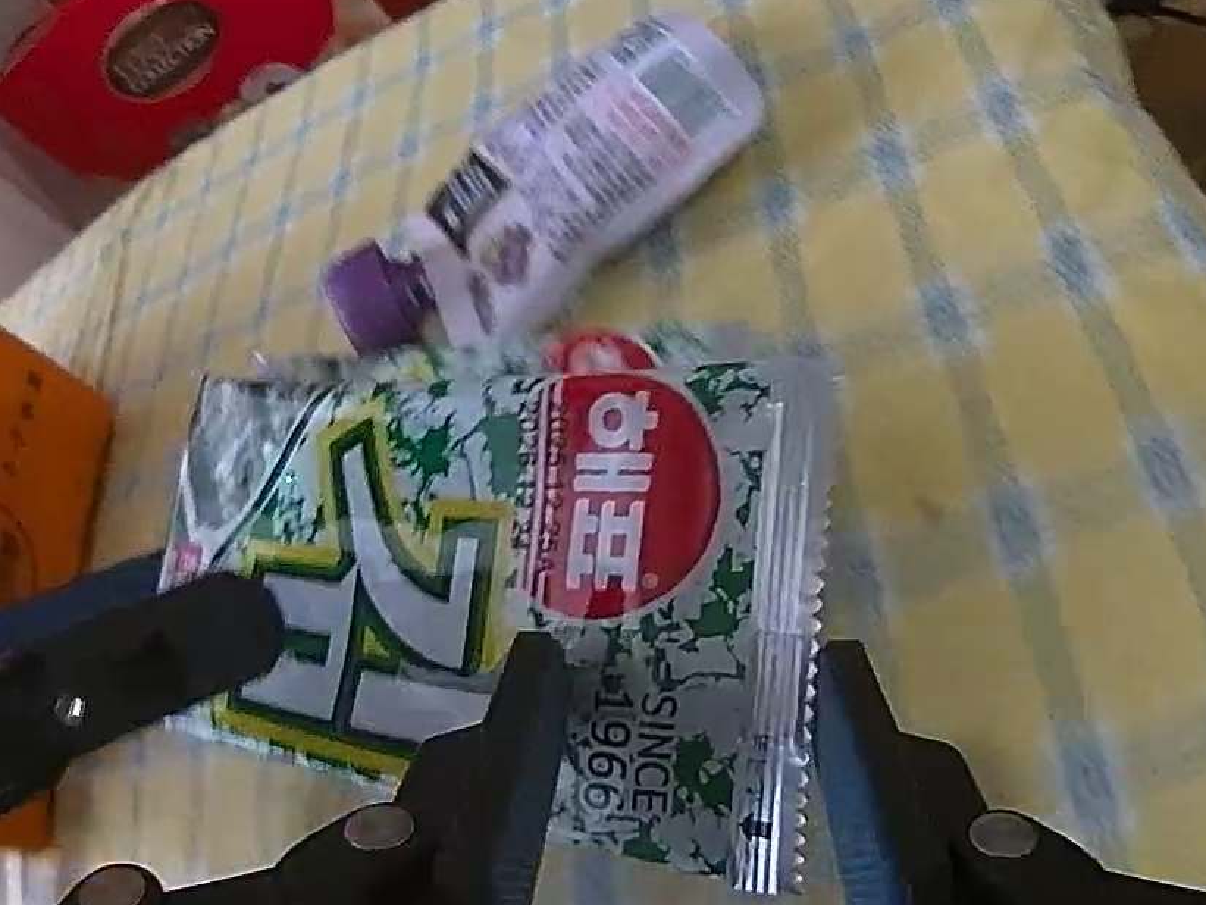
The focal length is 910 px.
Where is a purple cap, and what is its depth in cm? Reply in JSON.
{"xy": [381, 296], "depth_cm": 21.3}
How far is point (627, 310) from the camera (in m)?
0.210
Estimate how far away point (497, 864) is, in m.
0.075
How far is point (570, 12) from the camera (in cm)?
28.5
